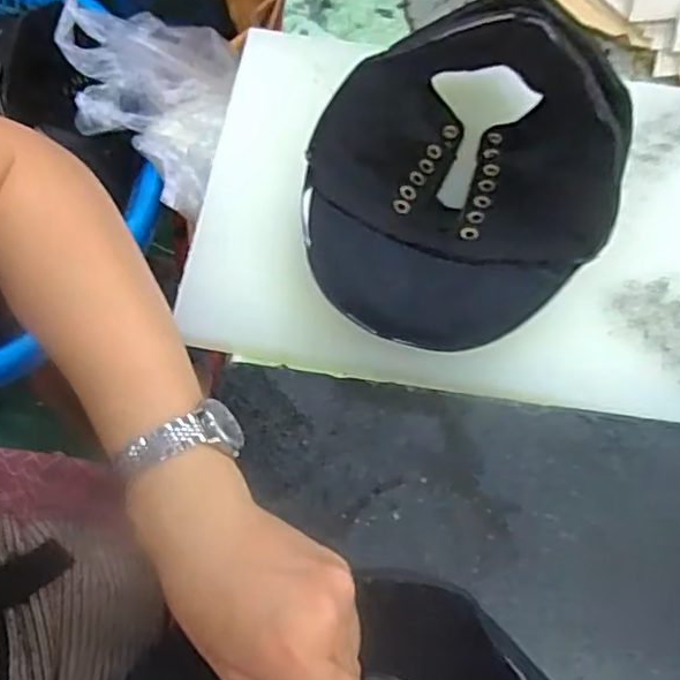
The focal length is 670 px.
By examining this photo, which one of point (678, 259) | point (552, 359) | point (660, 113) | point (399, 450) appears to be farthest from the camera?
point (660, 113)

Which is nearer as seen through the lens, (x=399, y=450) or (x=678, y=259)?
(x=399, y=450)

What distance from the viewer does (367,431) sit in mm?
374

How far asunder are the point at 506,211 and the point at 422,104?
9.6 cm

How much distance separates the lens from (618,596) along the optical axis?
1.155 ft

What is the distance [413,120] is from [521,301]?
149 millimetres

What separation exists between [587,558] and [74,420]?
22.83 inches

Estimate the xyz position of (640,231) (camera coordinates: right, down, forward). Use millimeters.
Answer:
(190, -69, 464)

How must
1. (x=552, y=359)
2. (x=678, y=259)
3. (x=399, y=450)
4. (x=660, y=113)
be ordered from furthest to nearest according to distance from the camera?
1. (x=660, y=113)
2. (x=678, y=259)
3. (x=552, y=359)
4. (x=399, y=450)

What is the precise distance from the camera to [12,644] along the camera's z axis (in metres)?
0.362

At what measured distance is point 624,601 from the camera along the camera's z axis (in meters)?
0.352

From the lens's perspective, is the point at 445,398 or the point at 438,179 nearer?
the point at 445,398

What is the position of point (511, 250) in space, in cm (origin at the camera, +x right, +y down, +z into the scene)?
(9.7, -5.1, 40.7)

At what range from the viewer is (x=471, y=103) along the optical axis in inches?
18.48

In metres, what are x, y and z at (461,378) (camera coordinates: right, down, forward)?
(0.068, 0.023, 0.399)

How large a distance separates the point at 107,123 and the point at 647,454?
1.421 feet

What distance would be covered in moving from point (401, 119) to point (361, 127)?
32mm

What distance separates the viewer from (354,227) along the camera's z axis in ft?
1.347

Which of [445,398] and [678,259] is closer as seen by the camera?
[445,398]

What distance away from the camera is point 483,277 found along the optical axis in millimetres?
402

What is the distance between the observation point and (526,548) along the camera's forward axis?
358 millimetres

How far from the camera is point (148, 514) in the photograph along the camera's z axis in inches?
10.62

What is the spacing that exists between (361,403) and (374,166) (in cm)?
15.4
